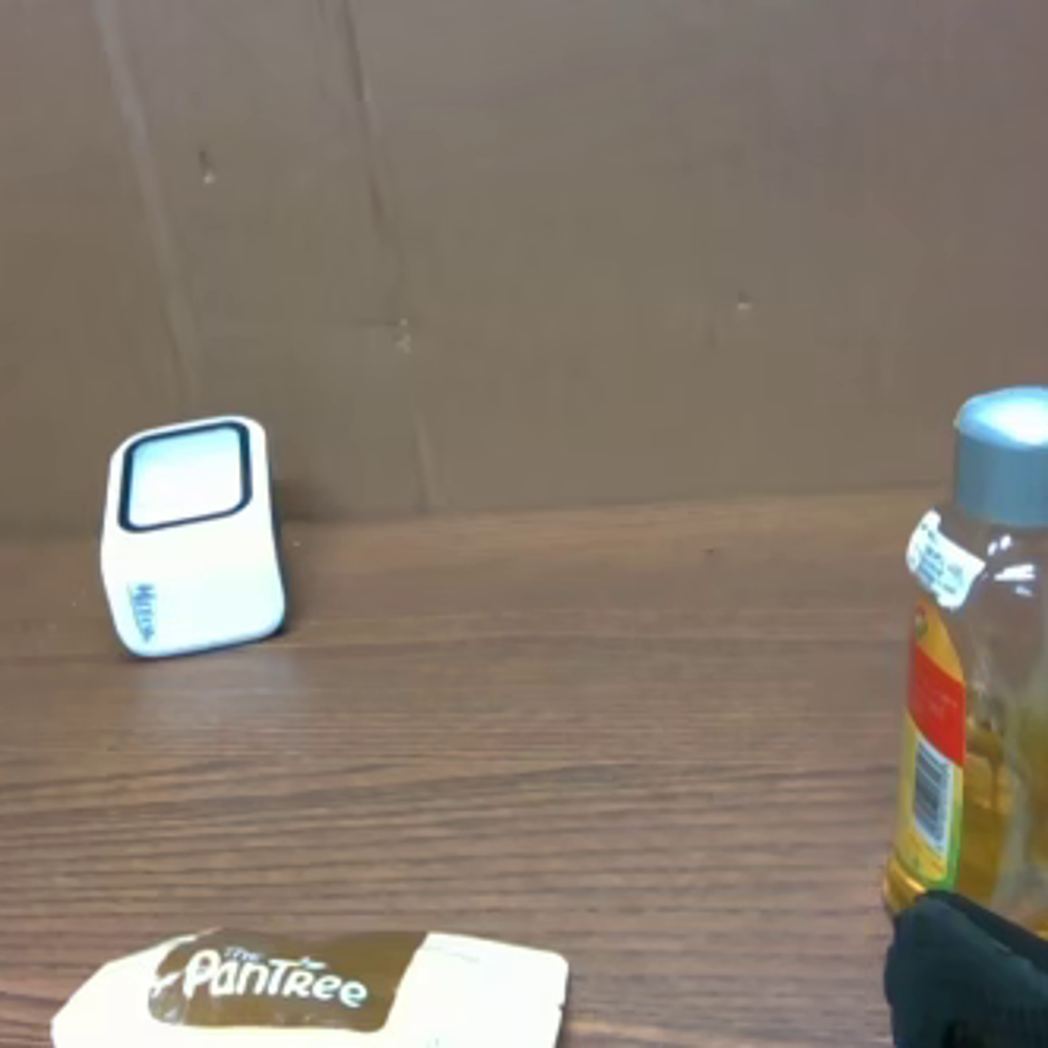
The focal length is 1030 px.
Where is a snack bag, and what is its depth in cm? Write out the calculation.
Position in the image: (238, 1036)
Opposite edges: (55, 1033), (557, 1033)
Size in the image = 557 − 55 = 502 px
True size ≈ 14.4 cm
Depth = focal length × true size ÷ size in the image = 1030 × 14.4 ÷ 502 = 29.5 cm
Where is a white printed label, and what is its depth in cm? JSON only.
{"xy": [948, 566], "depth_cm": 25.0}
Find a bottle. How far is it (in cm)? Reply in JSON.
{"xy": [1011, 547], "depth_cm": 24.1}
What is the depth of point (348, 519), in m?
0.67
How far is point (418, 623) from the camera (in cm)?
53.2
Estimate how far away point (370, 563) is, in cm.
60.5
